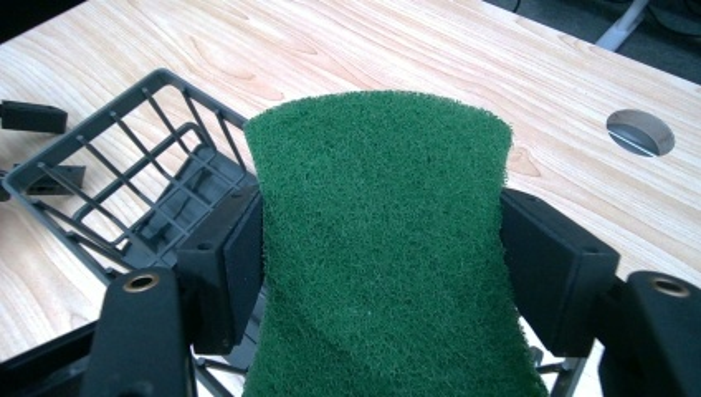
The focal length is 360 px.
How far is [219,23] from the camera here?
0.371 m

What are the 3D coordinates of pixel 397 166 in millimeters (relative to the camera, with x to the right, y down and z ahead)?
(11, -7, 84)

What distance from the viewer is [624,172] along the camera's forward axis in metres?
0.272

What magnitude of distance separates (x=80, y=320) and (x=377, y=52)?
0.318m

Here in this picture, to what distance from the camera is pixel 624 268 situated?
0.767ft

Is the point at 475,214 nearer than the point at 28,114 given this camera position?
Yes

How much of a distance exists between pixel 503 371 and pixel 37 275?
0.976 feet

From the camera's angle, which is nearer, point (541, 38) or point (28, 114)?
point (28, 114)

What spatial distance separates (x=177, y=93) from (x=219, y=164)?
0.133 metres

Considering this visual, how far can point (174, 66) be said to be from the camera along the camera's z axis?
0.340 meters

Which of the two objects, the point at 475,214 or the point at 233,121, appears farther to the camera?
the point at 233,121

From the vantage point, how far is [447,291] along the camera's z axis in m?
0.077

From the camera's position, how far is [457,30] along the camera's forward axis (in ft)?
1.178

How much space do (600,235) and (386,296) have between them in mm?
236

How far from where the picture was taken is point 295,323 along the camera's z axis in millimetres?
76

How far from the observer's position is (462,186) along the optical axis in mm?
84

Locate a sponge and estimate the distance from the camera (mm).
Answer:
[381,248], 79 mm

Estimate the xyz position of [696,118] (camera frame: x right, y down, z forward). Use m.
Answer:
(0.288, -0.066, 0.297)
